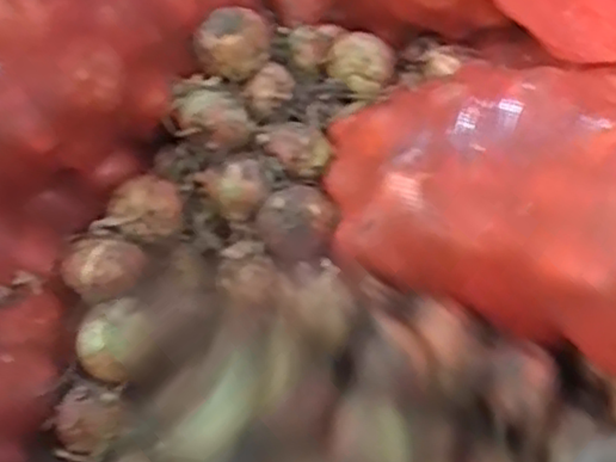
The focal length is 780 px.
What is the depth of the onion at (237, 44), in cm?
93.7
